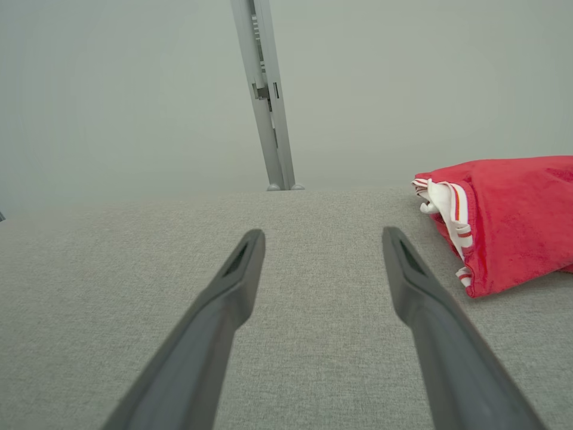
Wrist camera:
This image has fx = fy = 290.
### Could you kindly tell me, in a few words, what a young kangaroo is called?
A joey

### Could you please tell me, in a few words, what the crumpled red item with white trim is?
A piece of red fabric

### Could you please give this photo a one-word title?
Gripper

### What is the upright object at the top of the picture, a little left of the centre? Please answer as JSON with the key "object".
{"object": "metal post"}

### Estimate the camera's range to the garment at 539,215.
24.1 centimetres

